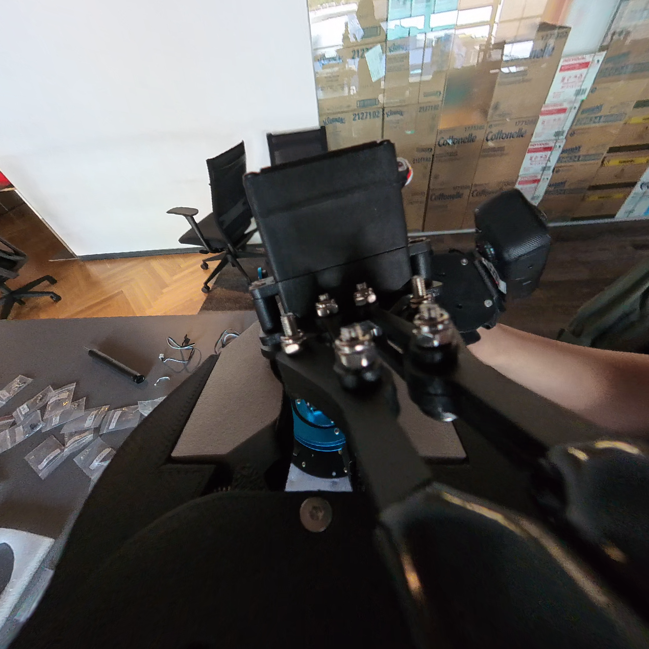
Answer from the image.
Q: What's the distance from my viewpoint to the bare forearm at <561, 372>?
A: Around 24.7 centimetres.
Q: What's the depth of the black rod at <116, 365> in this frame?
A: Around 50.8 centimetres.
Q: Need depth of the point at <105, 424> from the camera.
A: Around 44.2 centimetres.
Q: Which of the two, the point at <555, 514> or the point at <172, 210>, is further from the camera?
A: The point at <172, 210>.
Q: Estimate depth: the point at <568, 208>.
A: Around 241.4 centimetres.
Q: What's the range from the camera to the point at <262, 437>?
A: Around 7.3 centimetres.
